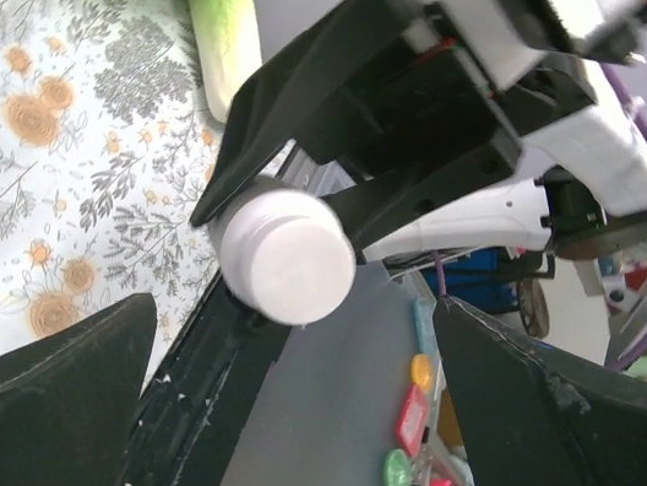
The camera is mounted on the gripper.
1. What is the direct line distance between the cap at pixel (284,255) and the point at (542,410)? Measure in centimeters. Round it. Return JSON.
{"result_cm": 10}
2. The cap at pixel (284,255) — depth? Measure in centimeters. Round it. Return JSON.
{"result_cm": 17}
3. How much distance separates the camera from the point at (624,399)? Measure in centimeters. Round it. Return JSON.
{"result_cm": 7}
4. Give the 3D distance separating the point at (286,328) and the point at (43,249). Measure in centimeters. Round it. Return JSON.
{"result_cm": 32}
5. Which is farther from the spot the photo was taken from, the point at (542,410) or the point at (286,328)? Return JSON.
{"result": "point at (286,328)"}
